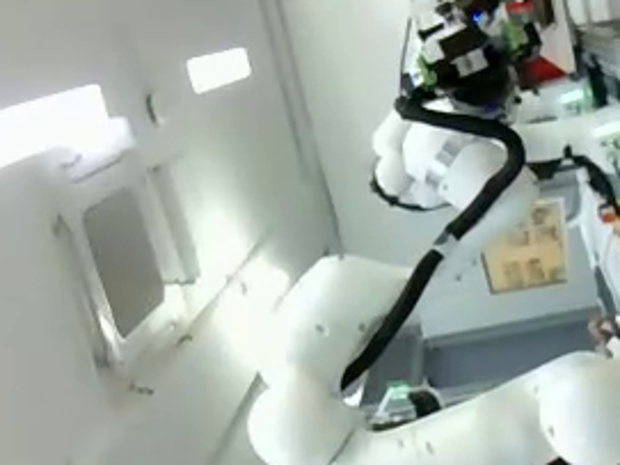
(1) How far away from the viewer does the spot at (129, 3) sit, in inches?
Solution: about 143.5 inches
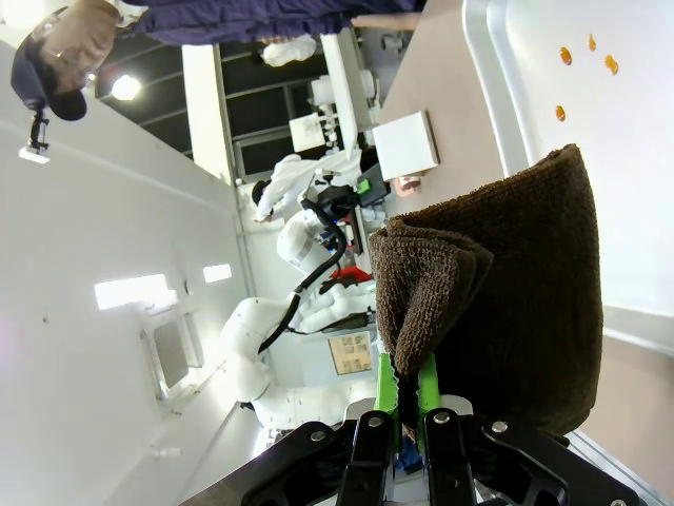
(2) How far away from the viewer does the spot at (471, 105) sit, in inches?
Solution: about 18.3 inches
